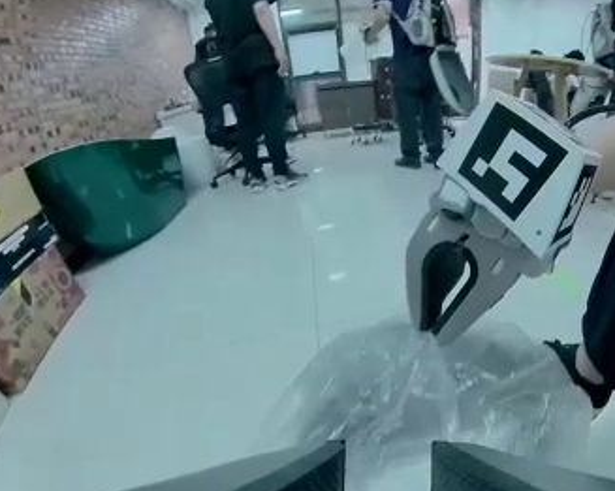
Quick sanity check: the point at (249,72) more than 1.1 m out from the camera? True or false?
true
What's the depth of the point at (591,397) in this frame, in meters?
Roughly 0.308 m from the viewpoint.
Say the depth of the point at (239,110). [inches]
The depth is 75.5 in.
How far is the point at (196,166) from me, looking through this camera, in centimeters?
It's roughly 257.1 cm from the lens.
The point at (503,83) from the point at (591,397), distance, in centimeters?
About 542.5 cm, straight-line.
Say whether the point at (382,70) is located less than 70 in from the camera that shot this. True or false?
false
